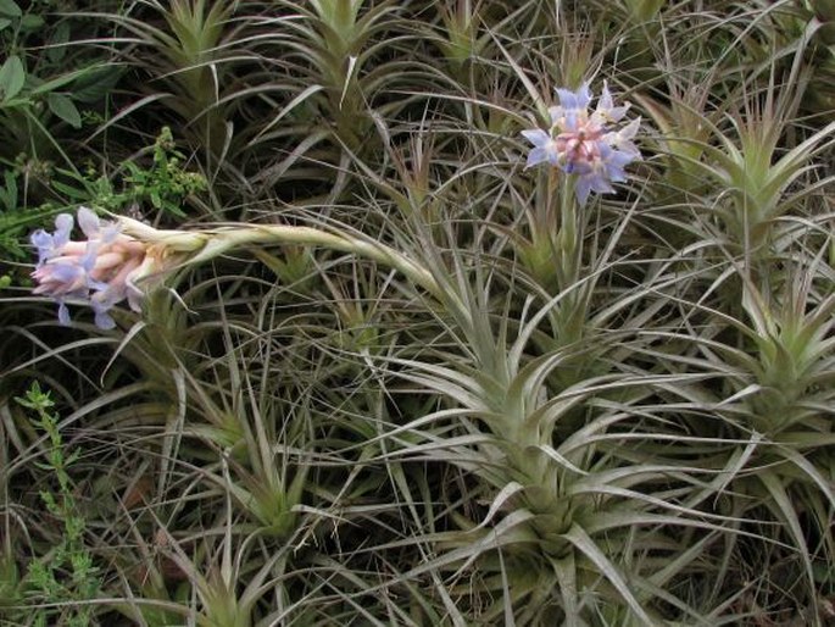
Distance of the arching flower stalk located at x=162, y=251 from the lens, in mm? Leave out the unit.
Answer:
676
